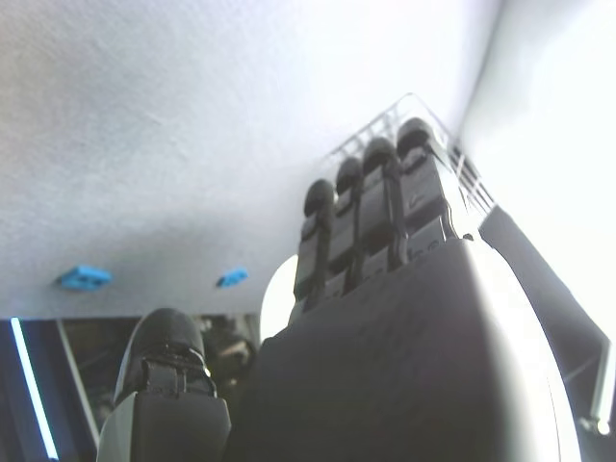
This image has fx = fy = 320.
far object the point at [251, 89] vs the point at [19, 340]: the point at [19, 340]
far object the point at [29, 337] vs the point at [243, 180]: the point at [29, 337]
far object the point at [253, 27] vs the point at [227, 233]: the point at [227, 233]
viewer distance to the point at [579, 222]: 47.3 cm
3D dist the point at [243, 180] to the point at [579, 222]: 48.8 cm
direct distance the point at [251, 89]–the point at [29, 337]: 60.1 cm
